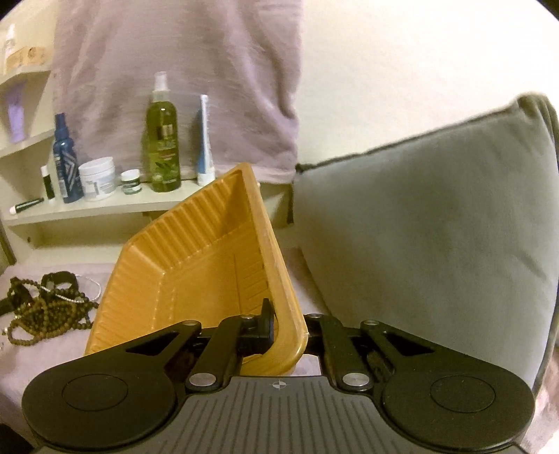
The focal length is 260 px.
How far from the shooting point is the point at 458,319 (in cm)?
17.0

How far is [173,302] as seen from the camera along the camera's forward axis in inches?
10.23

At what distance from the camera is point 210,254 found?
294 mm

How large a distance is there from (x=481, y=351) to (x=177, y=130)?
0.446 metres

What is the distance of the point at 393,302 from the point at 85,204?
438 millimetres

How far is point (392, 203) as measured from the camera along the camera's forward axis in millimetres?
229

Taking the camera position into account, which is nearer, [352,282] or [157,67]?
[352,282]

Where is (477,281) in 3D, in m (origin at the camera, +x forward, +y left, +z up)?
(0.161, -0.156, -0.030)

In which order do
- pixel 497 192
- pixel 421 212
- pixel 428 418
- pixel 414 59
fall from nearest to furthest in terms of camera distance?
1. pixel 428 418
2. pixel 497 192
3. pixel 421 212
4. pixel 414 59

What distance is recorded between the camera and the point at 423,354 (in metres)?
0.062

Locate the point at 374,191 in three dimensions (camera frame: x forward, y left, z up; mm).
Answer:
(251, -97, 52)

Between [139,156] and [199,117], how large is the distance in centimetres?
11.7

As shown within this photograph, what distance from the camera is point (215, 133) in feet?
1.225

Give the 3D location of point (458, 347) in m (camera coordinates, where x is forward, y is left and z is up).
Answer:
(0.167, -0.149, -0.087)

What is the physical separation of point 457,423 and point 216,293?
22.5 centimetres

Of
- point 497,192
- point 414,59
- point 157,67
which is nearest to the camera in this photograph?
point 497,192

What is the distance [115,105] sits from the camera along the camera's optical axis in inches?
12.24

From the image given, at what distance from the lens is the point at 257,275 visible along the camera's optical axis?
226 millimetres

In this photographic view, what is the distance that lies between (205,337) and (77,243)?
50.0 centimetres

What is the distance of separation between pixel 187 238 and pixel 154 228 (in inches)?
1.69

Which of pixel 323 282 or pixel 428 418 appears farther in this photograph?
pixel 323 282

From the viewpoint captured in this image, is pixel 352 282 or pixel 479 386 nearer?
pixel 479 386

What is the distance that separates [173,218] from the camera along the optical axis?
0.957 feet
